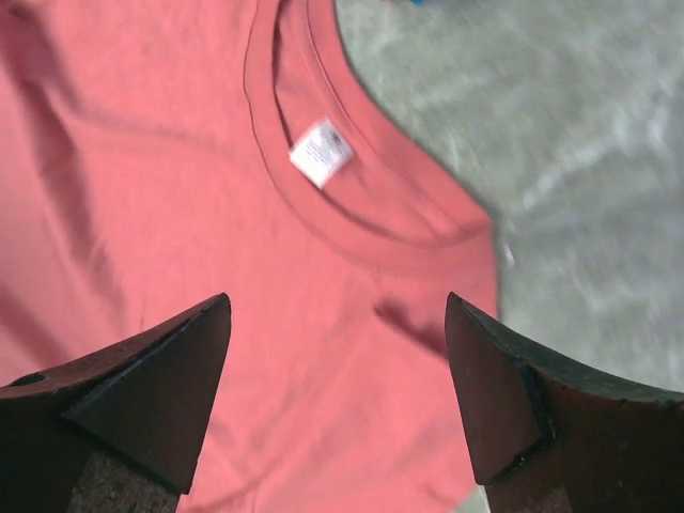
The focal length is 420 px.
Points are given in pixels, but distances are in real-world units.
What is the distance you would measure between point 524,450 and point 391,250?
6.90 inches

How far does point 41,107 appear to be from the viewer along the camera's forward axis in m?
0.314

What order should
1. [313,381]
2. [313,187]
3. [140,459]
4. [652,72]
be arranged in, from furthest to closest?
[313,381] > [313,187] > [652,72] > [140,459]

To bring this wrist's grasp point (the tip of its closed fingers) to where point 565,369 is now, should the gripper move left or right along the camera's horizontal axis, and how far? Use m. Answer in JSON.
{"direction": "right", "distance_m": 0.048}

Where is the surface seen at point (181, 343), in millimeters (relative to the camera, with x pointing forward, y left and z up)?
(107, 43, -23)

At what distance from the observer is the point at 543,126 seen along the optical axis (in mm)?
214

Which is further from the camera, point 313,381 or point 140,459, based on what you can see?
point 313,381

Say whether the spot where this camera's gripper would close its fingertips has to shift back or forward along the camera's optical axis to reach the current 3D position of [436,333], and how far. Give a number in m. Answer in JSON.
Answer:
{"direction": "forward", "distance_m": 0.095}

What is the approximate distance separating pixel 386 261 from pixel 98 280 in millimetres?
234

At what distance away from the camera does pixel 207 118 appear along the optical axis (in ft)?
0.893

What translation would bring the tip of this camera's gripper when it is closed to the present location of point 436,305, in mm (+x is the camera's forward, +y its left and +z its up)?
(95, -55, -11)

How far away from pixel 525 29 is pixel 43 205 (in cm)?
36.4

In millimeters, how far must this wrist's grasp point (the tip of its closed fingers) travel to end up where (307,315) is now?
131

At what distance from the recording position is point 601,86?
0.666 feet

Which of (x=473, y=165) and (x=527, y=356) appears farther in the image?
(x=473, y=165)

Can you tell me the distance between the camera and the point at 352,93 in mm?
240

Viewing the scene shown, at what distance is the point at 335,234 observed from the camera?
0.260 meters

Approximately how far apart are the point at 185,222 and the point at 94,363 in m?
0.221

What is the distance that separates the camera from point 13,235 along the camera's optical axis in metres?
0.350

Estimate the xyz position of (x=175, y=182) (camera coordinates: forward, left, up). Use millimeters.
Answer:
(289, 121, 50)

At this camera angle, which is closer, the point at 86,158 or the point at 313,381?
the point at 313,381

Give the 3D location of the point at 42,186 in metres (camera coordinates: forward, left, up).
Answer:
(0.329, 0.245, 0.054)

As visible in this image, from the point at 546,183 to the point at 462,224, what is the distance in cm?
4.8

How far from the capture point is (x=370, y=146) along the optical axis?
0.242 metres

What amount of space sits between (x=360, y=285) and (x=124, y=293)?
0.192 metres

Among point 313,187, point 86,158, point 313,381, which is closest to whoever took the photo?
point 313,187

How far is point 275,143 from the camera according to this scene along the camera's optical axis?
26.0 cm
